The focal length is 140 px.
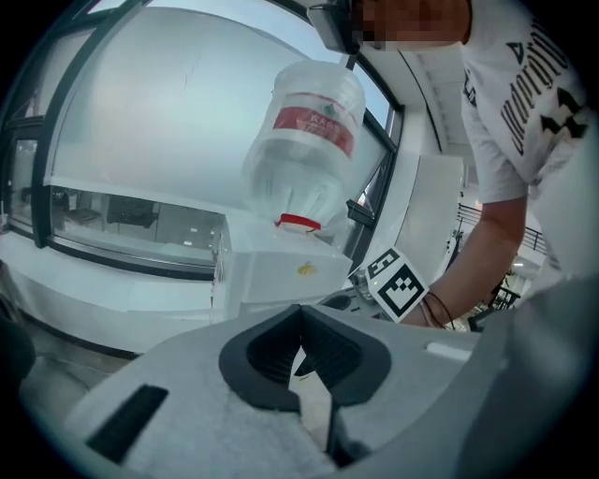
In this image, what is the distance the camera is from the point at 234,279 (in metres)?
0.207

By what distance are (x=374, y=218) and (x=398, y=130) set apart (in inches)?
42.13

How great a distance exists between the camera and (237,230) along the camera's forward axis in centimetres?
26.9

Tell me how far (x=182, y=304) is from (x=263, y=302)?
0.547 meters

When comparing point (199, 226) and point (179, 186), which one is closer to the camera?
point (179, 186)

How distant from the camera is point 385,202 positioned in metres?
1.304

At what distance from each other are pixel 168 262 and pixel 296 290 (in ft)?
2.645

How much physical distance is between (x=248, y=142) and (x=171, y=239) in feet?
2.334

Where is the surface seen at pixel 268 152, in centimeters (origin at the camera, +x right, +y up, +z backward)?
(-6.5, 17.7, -26.6)

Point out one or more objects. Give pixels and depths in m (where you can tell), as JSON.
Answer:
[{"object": "white dispenser", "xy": [280, 280], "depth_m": 0.248}, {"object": "upturned water bottle", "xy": [304, 140]}]

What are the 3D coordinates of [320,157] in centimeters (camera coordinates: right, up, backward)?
(4.3, 16.5, -26.6)

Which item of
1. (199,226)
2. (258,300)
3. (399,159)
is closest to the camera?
(258,300)

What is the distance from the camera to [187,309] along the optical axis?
48.0 centimetres

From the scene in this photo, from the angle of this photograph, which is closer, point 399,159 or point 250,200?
point 250,200

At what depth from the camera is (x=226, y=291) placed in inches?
8.34

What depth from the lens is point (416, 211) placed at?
1047 millimetres

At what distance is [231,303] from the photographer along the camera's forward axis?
0.715 feet

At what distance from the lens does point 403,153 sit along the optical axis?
114.9cm
